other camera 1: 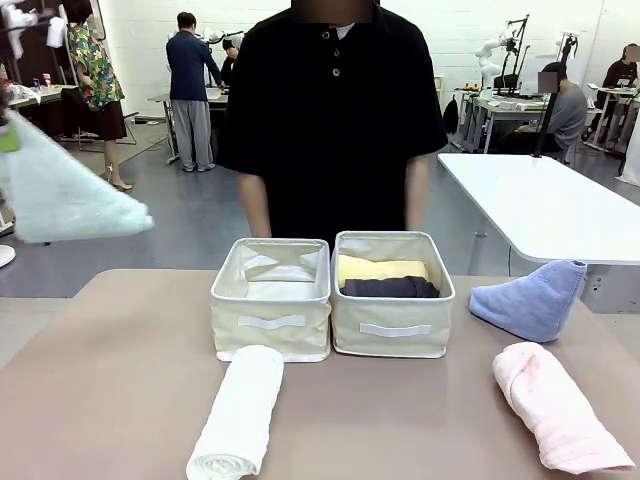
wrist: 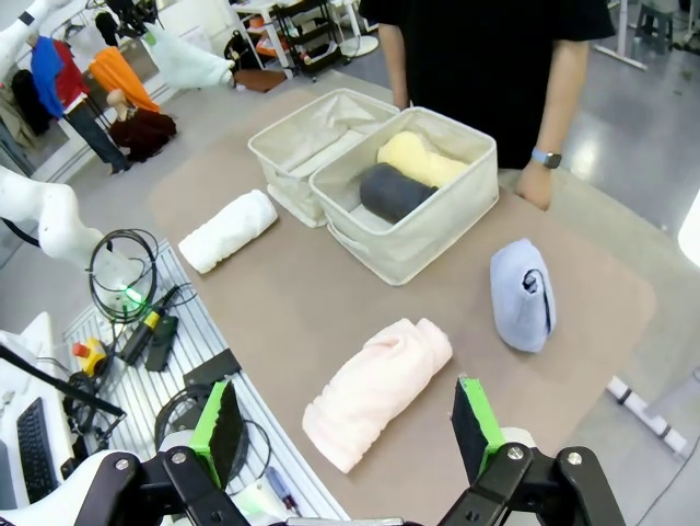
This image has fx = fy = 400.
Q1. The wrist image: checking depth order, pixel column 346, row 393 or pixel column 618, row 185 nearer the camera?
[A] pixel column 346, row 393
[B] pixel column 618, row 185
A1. [A]

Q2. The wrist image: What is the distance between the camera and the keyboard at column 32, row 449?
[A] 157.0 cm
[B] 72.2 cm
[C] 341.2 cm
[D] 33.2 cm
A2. [B]

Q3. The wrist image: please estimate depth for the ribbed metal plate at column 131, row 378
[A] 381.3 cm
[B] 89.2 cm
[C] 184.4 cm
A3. [B]

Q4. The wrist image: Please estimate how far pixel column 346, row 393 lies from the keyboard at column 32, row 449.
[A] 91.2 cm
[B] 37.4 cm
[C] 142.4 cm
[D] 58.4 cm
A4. [A]

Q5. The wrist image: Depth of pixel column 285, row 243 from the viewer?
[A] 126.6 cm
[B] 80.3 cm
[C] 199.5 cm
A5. [B]

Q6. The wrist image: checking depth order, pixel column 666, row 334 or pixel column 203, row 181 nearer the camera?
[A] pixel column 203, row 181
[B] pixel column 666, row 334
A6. [A]

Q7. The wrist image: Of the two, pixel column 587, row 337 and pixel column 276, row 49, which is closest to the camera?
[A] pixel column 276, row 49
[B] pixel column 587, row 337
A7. [B]

